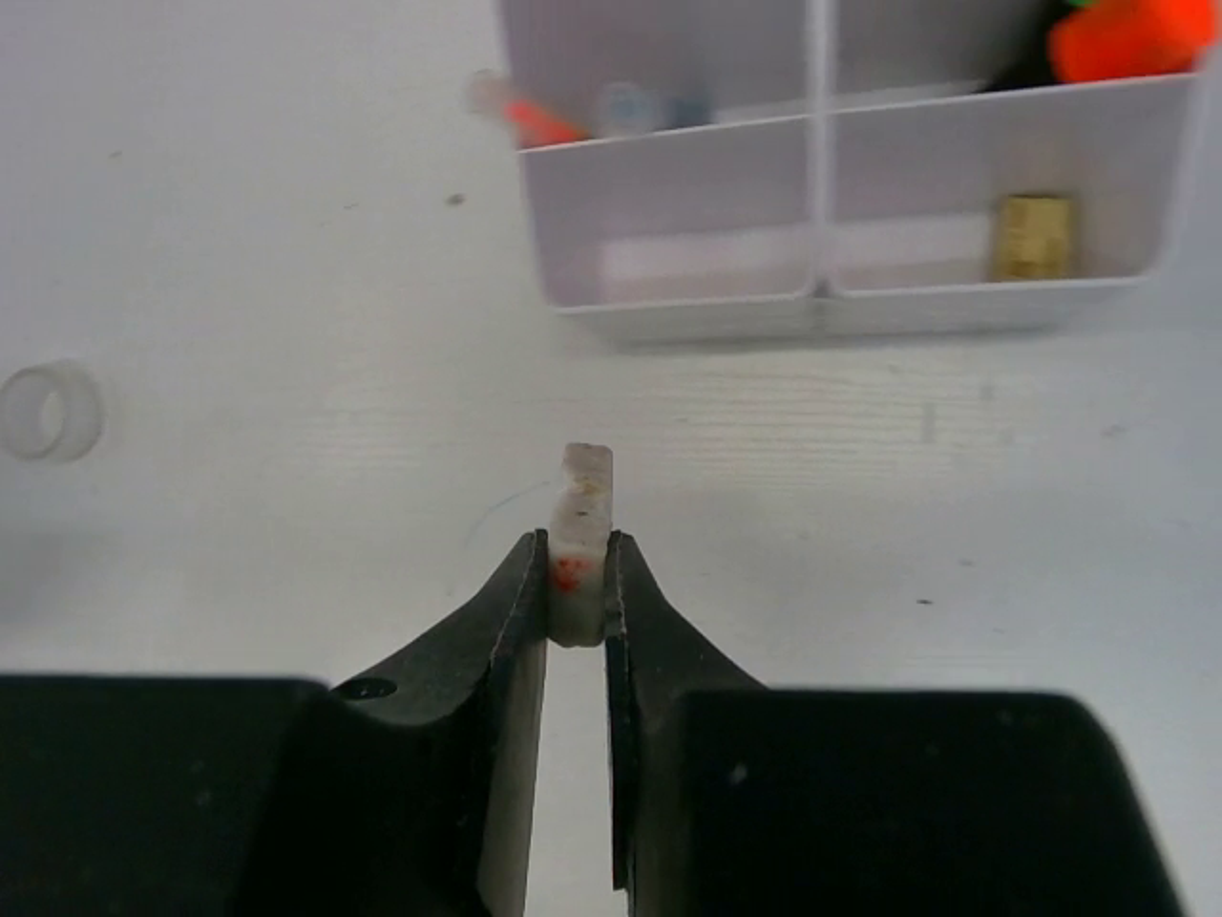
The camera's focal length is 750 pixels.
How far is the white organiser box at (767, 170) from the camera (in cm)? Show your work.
Real size ≈ 18.9 cm
Edges: (522, 170), (1184, 170)
Size in pixels = 1184 - 522 = 662 px
Distance = focal length × real size / size in pixels = 750 × 18.9 / 662 = 21.4 cm
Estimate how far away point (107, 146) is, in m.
0.40
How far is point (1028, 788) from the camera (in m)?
0.03
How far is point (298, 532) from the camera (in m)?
0.37
